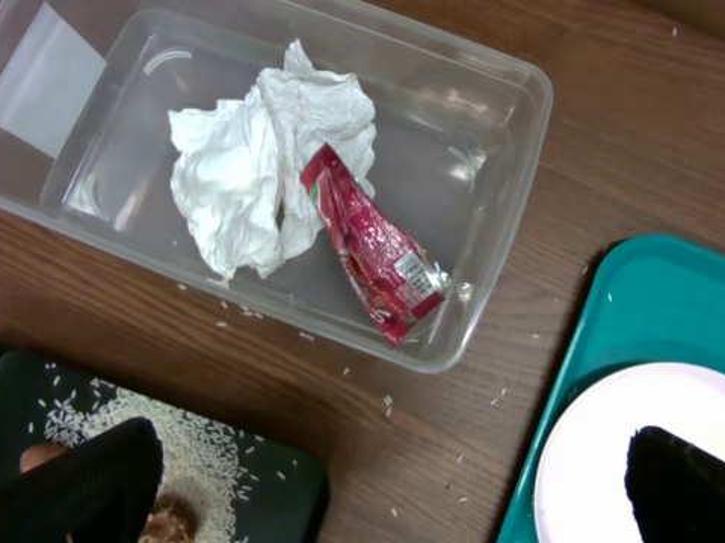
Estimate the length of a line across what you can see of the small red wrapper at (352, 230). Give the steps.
Physical size ≈ 13.1 cm
Endpoints: (303, 171), (423, 316)
Size in pixels = √((423 − 303)² + (316 − 171)²) = 188 px
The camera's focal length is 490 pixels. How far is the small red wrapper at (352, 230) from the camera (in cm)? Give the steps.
Depth = focal length × physical size / size in pixels = 490 × 13.1 / 188 = 34.1 cm
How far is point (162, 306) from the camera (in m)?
0.361
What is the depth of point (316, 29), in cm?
32.5
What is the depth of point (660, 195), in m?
0.379
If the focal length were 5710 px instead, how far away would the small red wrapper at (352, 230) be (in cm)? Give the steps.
Depth = focal length × physical size / size in pixels = 5710 × 13.1 / 188 = 397.9 cm
